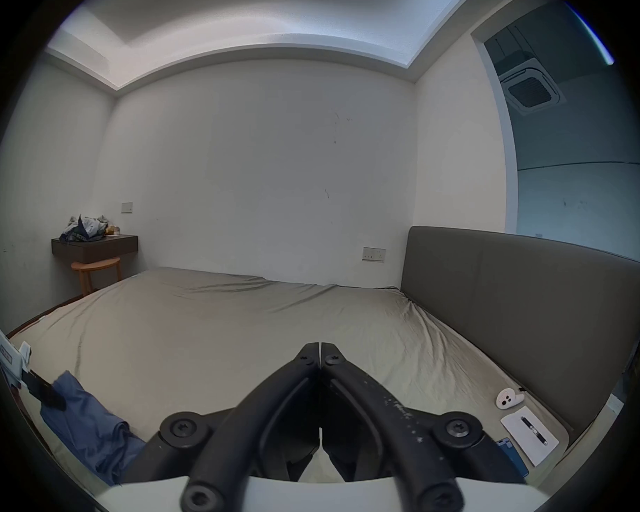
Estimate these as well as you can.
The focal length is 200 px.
[request] distance from camera to the spot at pixel <419, 257>?
[A] 220 centimeters
[B] 66 centimeters
[C] 121 centimeters
[D] 36 centimeters
[reply] [C] 121 centimeters
[request] Which one's nearer, the spot at pixel <477, 368> or the spot at pixel <394, 151>?
[A] the spot at pixel <477, 368>
[B] the spot at pixel <394, 151>
[reply] [A] the spot at pixel <477, 368>
[request] Does the camera see the spot at pixel <323, 296> from a shorter distance than the spot at pixel <279, 332>?
[A] Yes
[B] No
[reply] [B] No
